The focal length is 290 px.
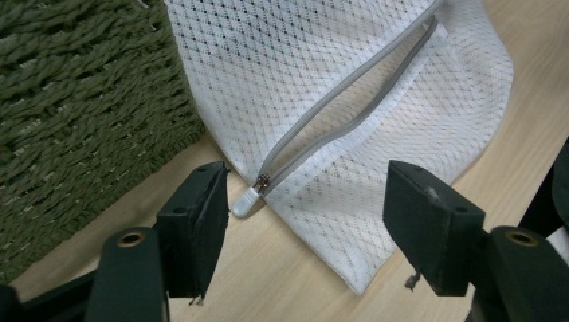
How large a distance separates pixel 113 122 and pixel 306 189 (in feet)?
0.337

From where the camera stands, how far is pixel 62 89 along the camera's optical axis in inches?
4.24

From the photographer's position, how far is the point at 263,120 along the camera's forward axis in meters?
0.189

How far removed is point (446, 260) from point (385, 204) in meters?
0.030

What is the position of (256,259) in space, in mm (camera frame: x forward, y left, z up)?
(162, 15, -55)

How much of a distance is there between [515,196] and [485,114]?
0.061m

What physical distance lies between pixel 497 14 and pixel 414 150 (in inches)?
8.53

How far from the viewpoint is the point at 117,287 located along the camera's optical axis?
0.053 meters

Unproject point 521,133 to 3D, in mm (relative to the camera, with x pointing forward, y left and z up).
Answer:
(222, -182, 21)

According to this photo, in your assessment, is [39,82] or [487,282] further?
[39,82]

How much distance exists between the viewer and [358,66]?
0.210 metres

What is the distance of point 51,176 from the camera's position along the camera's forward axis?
0.127m

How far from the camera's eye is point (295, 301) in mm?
154

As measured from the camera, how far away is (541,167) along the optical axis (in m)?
0.208

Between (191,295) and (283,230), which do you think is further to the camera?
(283,230)

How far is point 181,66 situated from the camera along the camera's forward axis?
14.6cm

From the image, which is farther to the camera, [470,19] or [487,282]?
[470,19]

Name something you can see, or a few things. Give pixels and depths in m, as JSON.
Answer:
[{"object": "grey zipper", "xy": [334, 133], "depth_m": 0.199}]
